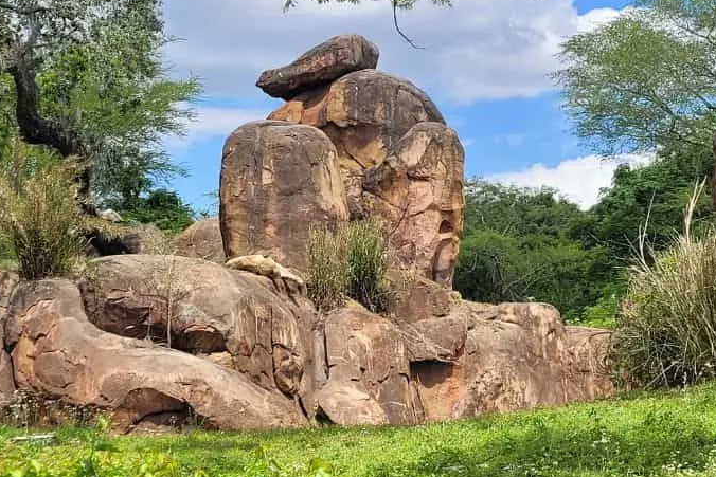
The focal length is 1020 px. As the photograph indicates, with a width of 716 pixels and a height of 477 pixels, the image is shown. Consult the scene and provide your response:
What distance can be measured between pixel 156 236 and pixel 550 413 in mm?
9185

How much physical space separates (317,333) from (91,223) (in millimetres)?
2866

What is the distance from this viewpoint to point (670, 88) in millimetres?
31673

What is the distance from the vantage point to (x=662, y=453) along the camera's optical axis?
19.8 ft

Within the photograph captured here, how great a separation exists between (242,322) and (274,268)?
1746mm

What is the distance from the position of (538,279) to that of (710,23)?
10275 mm

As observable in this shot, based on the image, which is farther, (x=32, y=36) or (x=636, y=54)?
(x=636, y=54)

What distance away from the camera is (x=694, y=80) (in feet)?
103

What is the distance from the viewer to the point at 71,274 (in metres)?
10.6

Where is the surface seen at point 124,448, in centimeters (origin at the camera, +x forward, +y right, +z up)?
(747, -171, -154)

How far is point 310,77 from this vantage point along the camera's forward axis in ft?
69.3

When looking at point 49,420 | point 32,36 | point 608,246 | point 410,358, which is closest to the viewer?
point 49,420

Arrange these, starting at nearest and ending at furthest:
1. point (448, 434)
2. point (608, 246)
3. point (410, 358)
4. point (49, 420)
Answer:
1. point (448, 434)
2. point (49, 420)
3. point (410, 358)
4. point (608, 246)

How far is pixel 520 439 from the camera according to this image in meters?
7.10

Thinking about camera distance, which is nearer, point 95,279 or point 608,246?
point 95,279

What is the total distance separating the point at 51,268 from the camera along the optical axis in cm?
1060

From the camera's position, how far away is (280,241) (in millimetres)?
14736

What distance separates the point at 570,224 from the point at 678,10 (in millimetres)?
7632

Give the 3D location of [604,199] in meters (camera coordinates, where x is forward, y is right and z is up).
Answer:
(30.85, 7.43, 1.18)

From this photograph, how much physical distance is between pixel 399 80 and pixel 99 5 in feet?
20.7

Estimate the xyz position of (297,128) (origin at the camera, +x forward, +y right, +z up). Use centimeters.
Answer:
(1551, -92, 167)

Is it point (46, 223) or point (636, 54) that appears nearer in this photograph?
point (46, 223)

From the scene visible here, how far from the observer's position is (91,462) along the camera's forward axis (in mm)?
3784
